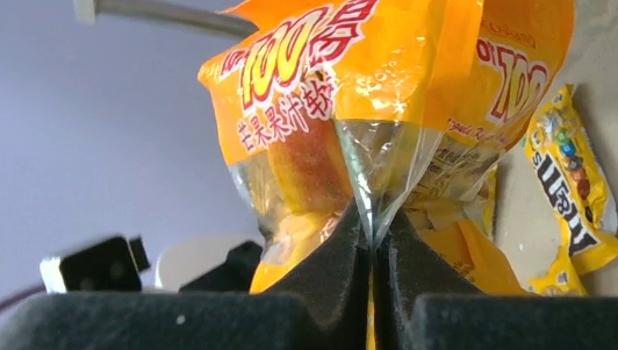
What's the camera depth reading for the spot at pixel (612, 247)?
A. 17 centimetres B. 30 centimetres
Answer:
B
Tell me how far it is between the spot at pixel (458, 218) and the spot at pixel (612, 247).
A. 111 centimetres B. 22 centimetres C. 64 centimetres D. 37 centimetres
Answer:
B
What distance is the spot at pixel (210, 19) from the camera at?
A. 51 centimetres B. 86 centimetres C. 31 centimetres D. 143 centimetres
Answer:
A
